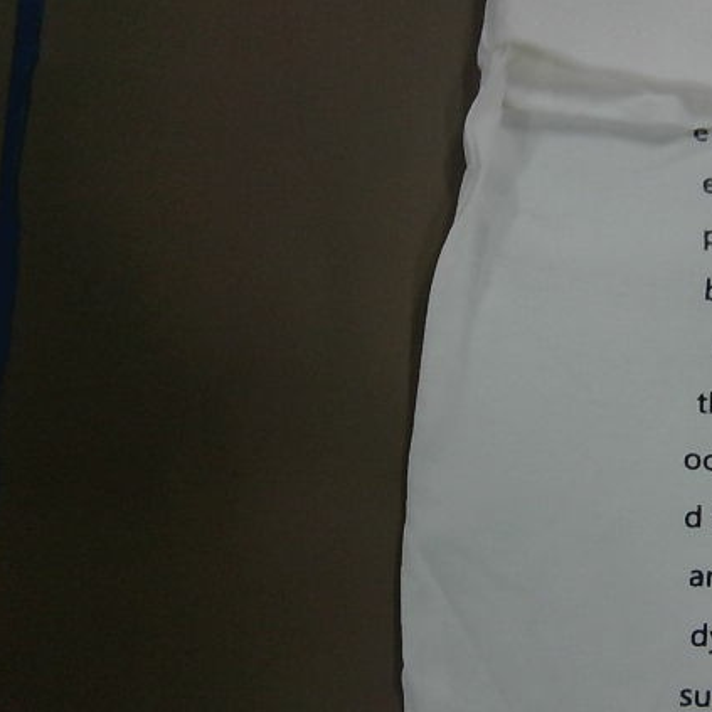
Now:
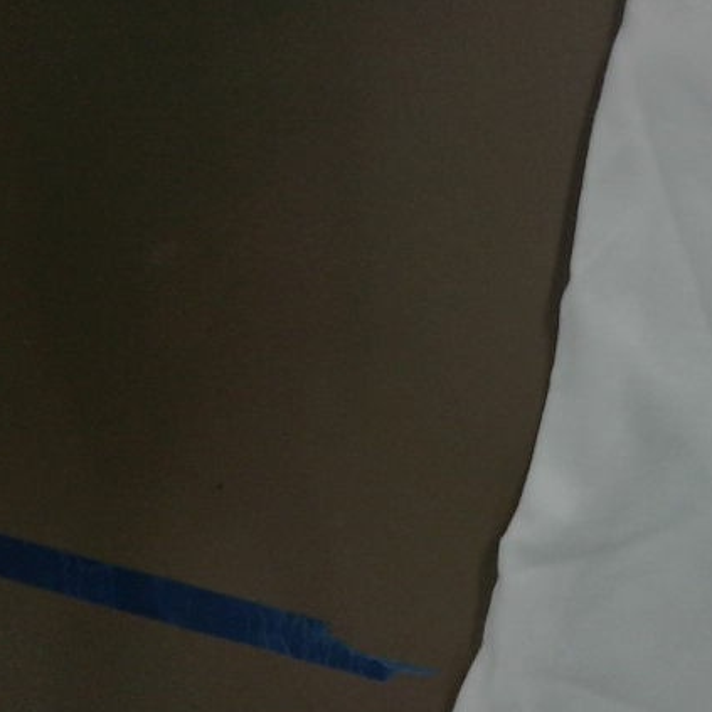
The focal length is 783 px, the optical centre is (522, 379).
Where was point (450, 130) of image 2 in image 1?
[330, 603]
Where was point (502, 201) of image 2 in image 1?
[369, 636]
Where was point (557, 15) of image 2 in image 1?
[380, 526]
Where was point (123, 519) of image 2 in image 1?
out of view
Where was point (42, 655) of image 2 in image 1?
out of view
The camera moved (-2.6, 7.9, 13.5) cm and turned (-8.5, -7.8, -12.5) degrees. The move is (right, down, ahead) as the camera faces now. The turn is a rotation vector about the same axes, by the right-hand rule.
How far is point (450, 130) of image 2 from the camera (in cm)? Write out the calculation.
In image 1: (330, 603)
Lens distortion: small
Without the rotation = (330, 603) rotated by (8.5, 7.8, 12.5) degrees = (414, 445)
Shift in y = 445 - 130 = 315 px
Pixels from centre = 445 - 379 = 66 px
Depth = (focal length * move down - pixels from centre * move ahead) / shift = (783 * 7.9 - 66 * 13.5) / 315 = (6185.7 - 891) / 315 = 5294.7 / 315 = 16.8 cm
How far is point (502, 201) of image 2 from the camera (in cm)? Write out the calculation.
In image 1: (369, 636)
Lens distortion: small
Without the rotation = (369, 636) rotated by (8.5, 7.8, 12.5) degrees = (443, 484)
Shift in y = 484 - 201 = 283 px
Pixels from centre = 484 - 379 = 105 px
Depth = (focal length * move down - pixels from centre * move ahead) / shift = (783 * 7.9 - 105 * 13.5) / 283 = (6185.7 - 1417.5) / 283 = 4768.2 / 283 = 16.8 cm
